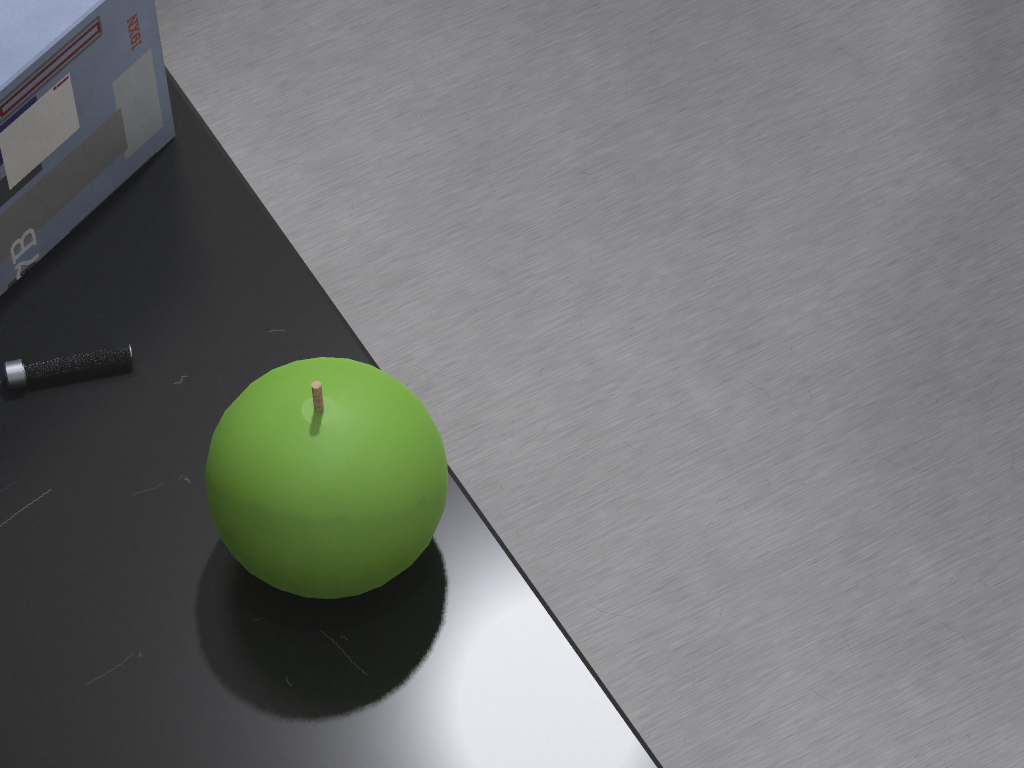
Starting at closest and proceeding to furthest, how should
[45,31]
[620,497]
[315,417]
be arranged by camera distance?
[315,417] < [45,31] < [620,497]

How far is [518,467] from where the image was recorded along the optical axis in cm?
188.7

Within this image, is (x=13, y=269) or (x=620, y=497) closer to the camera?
(x=13, y=269)

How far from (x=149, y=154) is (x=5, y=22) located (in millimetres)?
77

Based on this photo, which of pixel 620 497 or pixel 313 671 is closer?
pixel 313 671

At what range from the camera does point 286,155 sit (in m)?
2.050

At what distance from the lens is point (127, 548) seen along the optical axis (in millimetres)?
822

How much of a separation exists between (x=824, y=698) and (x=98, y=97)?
0.993m

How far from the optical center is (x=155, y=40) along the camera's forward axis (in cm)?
87.9

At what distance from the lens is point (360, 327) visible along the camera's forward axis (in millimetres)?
1957

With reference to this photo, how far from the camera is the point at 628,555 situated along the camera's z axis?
184.5 cm

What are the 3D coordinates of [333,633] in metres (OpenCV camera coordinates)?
(-0.046, 0.065, 0.804)

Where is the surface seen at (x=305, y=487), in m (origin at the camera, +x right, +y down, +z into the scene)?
(-0.051, 0.026, 0.769)

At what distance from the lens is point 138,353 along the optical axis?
863 millimetres

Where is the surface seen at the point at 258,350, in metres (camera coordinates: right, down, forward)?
(-0.071, -0.009, 0.863)

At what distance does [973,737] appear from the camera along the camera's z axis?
5.779 ft

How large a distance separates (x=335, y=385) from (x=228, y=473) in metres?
0.035

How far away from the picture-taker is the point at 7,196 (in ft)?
2.805

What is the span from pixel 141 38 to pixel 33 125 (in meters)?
0.045

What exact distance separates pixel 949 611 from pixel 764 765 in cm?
15.4

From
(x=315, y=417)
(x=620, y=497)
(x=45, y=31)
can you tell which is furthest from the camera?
(x=620, y=497)

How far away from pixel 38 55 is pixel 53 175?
0.045 metres
